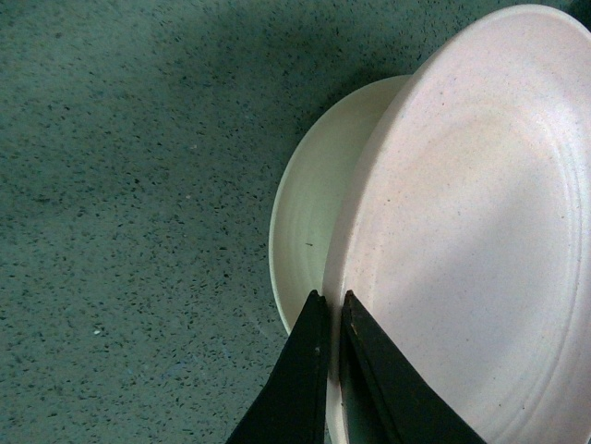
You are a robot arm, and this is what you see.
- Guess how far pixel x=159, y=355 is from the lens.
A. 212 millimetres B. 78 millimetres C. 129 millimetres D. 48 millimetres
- A
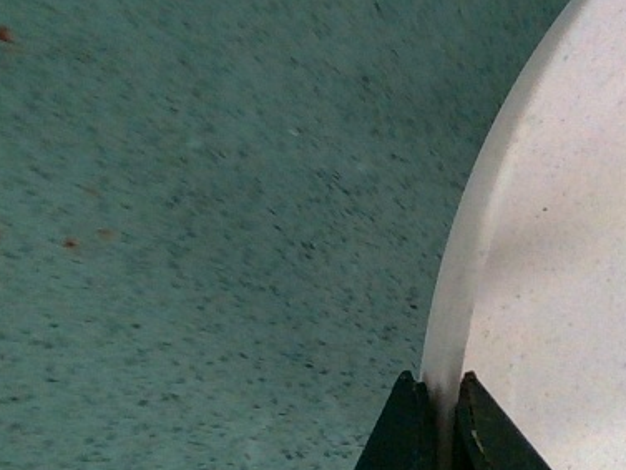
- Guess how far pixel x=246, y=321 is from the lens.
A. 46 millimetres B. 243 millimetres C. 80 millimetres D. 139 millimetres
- B
